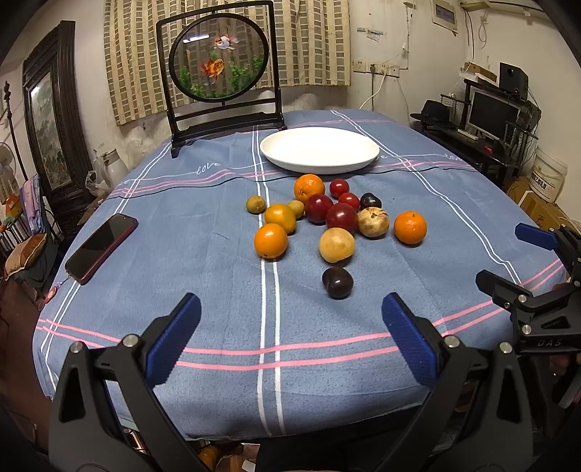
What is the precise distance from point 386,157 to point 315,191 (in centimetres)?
24.9

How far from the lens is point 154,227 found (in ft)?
1.028

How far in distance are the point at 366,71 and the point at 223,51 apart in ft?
3.351

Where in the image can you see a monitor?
[494,112]

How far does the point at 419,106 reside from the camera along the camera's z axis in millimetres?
1217

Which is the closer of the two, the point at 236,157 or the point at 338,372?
the point at 338,372

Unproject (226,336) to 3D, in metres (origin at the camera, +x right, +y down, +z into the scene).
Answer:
(-0.056, 0.093, 0.173)

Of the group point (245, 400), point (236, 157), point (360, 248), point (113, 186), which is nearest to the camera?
point (245, 400)

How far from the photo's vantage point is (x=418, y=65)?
102.3 cm

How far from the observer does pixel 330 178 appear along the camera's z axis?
15.21 inches

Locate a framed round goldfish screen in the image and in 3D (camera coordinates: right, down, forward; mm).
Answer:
(221,69), at (-202, -474, 508)

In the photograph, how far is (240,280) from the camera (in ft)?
0.736

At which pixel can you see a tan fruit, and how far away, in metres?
[336,245], 0.224 metres

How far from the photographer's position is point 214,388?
0.134 meters

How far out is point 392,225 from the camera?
0.283 metres

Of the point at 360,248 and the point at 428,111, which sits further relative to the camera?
the point at 428,111

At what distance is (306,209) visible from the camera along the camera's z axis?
29.1 cm

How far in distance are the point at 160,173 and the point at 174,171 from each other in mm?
44

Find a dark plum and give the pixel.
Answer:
(337,282)

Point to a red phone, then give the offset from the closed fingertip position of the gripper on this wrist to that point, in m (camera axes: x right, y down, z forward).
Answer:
(101, 248), offset (-0.309, -0.005, 0.137)

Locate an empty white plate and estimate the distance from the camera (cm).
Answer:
[320,150], 48.6 cm

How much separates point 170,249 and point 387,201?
1.075 ft

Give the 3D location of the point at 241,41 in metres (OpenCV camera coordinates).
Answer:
(-0.143, -0.548, 0.462)
